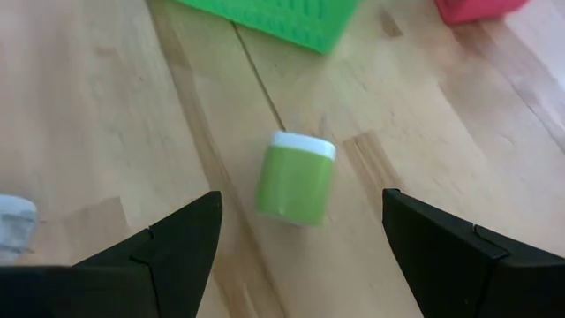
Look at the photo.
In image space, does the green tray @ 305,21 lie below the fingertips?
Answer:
no
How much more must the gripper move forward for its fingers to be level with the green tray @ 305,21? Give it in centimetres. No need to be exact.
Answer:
6
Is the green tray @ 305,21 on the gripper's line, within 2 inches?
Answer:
no
